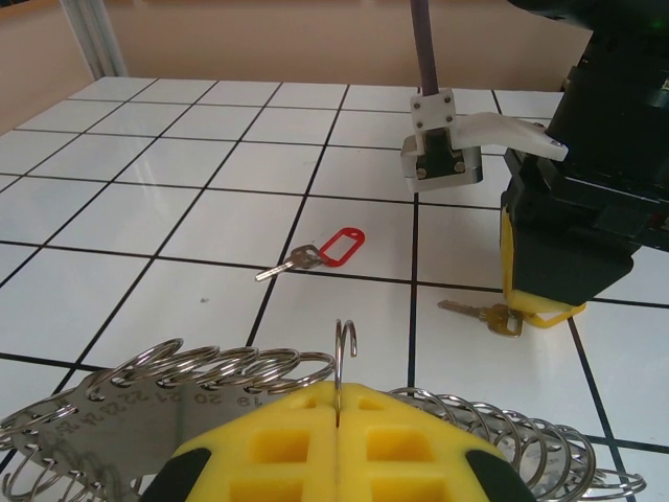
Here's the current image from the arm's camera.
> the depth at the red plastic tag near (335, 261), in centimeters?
Roughly 31.1 cm.
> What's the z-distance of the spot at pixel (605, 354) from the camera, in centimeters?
It's roughly 24.5 cm from the lens.
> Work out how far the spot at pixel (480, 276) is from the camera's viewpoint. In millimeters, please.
Looks like 297 mm.
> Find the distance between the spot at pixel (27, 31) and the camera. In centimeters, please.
Maybe 56.5 cm.
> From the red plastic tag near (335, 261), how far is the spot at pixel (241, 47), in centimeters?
I'd say 49.3 cm.
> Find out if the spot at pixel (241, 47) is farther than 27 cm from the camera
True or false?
true
